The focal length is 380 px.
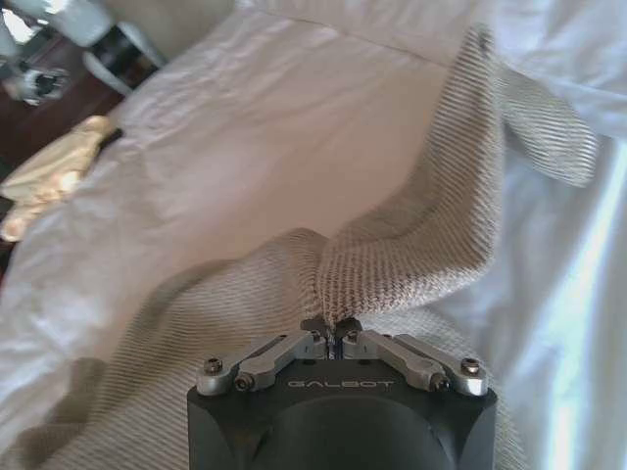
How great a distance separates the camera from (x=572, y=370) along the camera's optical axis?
27.3 centimetres

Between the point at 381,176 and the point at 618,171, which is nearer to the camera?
the point at 618,171

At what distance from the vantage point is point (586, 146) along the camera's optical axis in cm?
30.6

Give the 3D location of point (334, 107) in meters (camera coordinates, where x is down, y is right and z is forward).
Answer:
(-0.220, 0.044, 0.643)

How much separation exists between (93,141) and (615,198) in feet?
4.443

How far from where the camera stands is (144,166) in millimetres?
966

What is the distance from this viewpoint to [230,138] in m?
0.780

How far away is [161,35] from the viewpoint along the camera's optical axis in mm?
3064

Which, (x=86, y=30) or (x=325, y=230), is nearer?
(x=325, y=230)

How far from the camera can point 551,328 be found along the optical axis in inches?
11.63

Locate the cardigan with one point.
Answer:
[421,246]

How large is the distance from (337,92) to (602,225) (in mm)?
467

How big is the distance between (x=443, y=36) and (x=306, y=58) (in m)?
0.345

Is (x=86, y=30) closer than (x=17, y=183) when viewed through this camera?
No

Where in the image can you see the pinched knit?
[338,292]

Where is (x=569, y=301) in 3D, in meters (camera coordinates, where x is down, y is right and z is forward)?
(0.050, 0.206, 0.299)

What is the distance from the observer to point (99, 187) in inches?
40.70

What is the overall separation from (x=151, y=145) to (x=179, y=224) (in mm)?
477

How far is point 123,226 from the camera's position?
790mm
